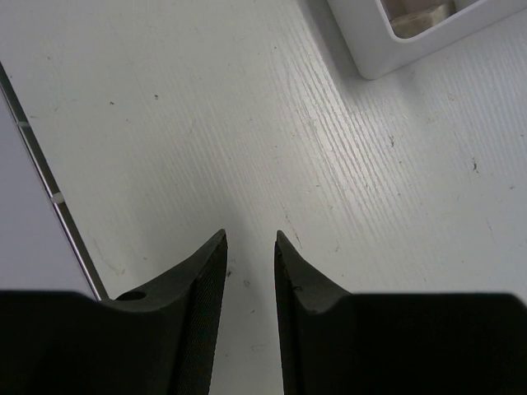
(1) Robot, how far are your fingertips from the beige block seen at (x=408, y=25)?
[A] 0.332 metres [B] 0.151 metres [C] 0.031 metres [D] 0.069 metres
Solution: [B] 0.151 metres
